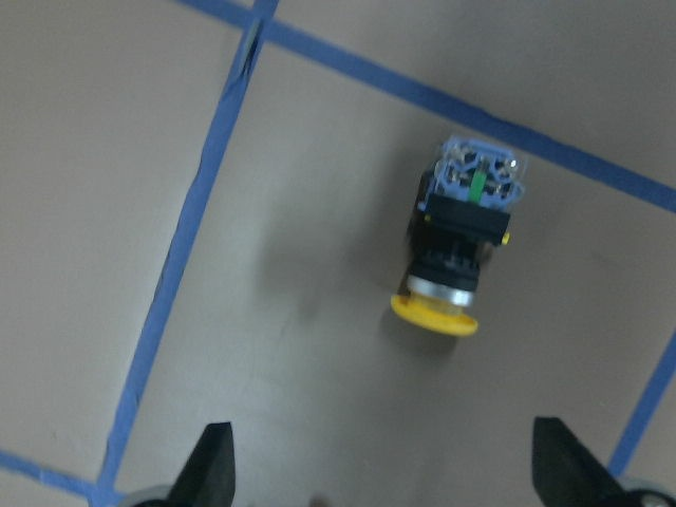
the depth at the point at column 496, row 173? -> 0.197 metres
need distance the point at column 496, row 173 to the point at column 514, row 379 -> 0.106 metres
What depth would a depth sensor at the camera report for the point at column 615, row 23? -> 0.214 metres
